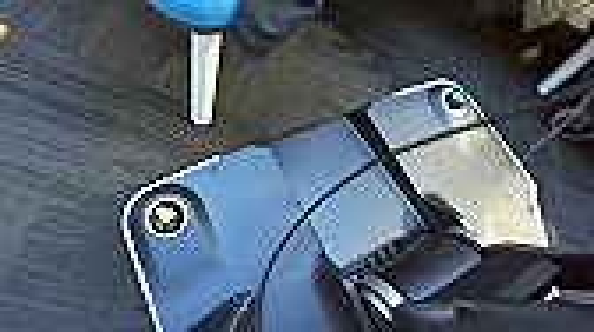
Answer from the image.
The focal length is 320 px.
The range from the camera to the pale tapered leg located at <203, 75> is 61 centimetres.
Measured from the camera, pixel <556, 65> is 119 centimetres away.
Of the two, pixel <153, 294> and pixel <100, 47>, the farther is pixel <100, 47>.
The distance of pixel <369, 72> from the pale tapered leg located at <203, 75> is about 52 centimetres.
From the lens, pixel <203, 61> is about 58 centimetres away.
